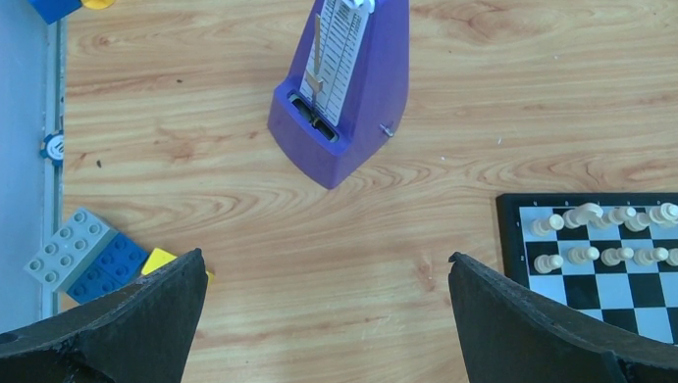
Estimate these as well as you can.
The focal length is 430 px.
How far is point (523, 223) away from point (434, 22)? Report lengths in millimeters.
approx. 237 millimeters
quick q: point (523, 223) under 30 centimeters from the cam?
no
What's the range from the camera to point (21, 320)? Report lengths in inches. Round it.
approx. 14 inches
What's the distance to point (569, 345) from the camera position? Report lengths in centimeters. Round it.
approx. 8 centimeters
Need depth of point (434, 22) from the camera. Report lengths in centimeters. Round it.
approx. 47 centimeters
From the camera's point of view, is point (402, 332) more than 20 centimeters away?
yes
